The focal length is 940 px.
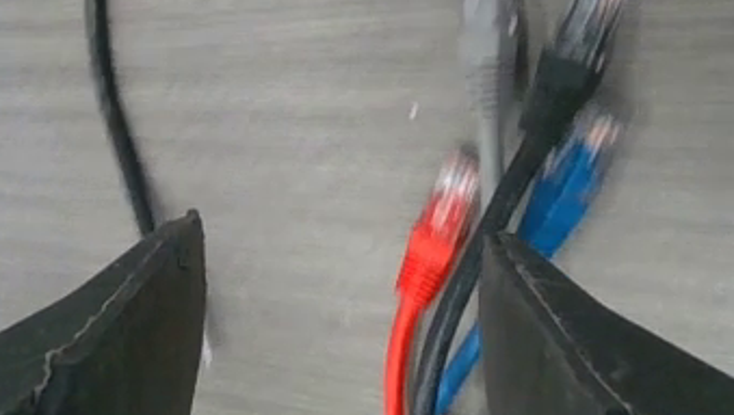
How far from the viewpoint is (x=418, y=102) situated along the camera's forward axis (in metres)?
0.256

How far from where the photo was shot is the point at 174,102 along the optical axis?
30.3 cm

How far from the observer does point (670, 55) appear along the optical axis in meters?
0.217

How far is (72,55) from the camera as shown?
1.063 feet

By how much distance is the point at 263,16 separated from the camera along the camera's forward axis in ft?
0.906

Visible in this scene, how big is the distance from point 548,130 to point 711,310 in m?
0.058

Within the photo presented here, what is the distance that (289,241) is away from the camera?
0.293m

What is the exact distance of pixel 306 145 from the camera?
0.280 meters

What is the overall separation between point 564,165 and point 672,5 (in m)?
0.046

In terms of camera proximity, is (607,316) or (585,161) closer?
(607,316)

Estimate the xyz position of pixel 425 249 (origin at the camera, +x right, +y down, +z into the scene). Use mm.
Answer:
(16, 11, 256)

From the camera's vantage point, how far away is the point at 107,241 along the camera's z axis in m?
0.339

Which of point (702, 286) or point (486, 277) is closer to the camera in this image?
point (486, 277)

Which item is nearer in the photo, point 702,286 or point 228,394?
point 702,286

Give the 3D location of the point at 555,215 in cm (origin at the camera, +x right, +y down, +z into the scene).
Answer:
(4.6, 0.1, 23.1)

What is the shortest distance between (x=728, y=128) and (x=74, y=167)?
0.740 ft

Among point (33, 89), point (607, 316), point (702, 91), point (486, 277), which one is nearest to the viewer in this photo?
point (607, 316)

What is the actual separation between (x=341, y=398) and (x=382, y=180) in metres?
0.075

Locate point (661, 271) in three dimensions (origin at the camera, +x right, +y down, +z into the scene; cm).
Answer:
(7.2, 1.5, 23.2)

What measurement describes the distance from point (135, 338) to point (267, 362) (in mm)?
209

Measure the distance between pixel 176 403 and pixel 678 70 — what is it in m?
0.145

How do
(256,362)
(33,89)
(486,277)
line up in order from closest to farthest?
1. (486,277)
2. (256,362)
3. (33,89)

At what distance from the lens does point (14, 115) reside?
34.9cm
